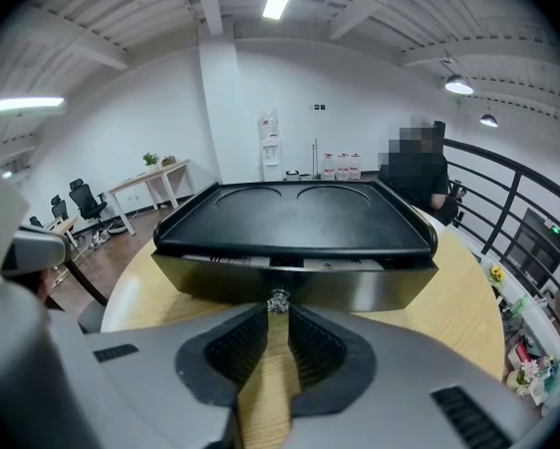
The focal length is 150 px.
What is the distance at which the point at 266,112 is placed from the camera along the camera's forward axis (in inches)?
78.55

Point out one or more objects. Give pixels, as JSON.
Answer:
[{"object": "small metal knob", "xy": [278, 300]}, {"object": "drawer", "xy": [295, 281]}]

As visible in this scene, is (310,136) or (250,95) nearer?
(250,95)

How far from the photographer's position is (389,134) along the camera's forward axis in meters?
2.567

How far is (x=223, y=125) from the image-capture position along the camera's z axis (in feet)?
6.497

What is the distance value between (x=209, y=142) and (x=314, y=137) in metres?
1.805

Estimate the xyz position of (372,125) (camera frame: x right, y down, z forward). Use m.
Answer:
(1.846, -2.002, 2.464)

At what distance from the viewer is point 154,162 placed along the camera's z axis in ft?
6.018

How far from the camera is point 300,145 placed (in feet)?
8.264

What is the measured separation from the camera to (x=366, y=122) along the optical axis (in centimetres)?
243.2

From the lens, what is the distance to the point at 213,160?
92.54 inches

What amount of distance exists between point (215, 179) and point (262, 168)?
33.82 inches

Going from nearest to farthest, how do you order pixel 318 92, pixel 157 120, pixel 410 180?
pixel 410 180, pixel 157 120, pixel 318 92

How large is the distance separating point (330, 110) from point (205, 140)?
87.00 inches

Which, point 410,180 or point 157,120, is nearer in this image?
point 410,180

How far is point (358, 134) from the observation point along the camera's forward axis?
8.334ft

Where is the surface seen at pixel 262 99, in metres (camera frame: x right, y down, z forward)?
(-0.271, -2.015, 2.032)

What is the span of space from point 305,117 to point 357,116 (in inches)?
41.49
